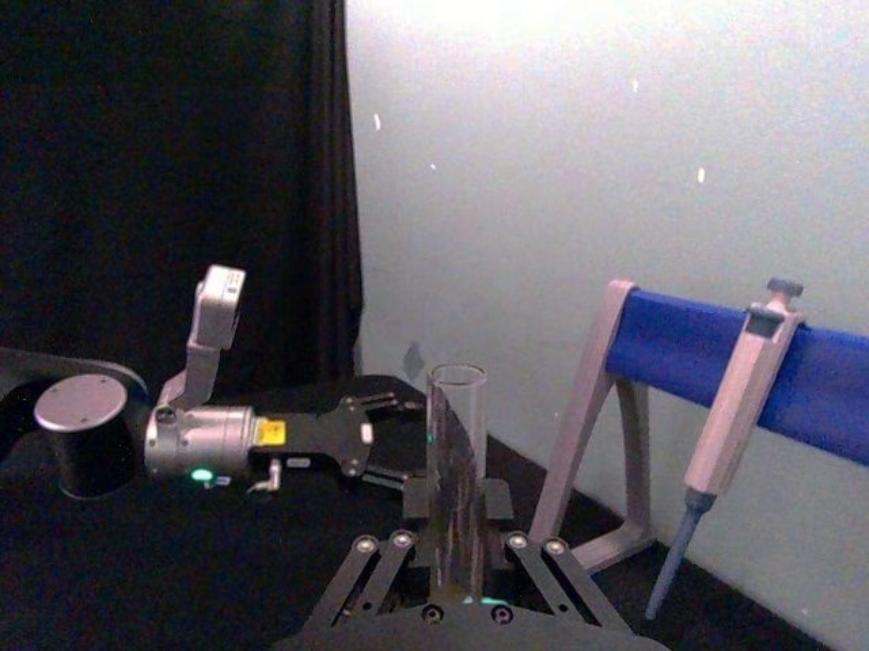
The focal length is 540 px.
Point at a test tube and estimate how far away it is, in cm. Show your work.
Location: (456, 385)
Endpoints: (427, 482), (482, 482)
Span in the image = 482 - 427 = 55 px
Real span ≈ 1.5 cm
Distance from the camera = focal length * real span / span in the image = 540 * 1.5 / 55 = 14.7 cm
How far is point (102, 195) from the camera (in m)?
0.842
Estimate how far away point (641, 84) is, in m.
0.506
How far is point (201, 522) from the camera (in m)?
0.532
